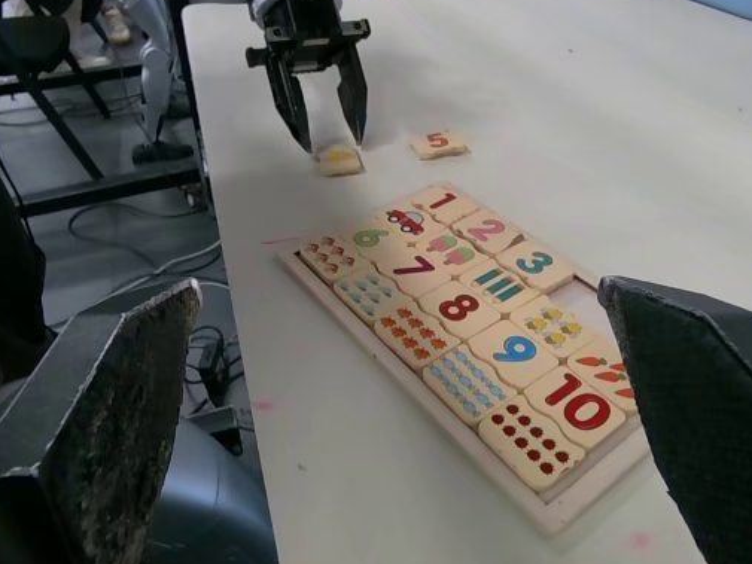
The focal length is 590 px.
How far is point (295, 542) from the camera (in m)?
0.213
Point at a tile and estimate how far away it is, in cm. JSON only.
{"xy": [527, 441], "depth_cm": 23.6}
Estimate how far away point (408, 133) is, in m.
0.450
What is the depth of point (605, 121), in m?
0.449
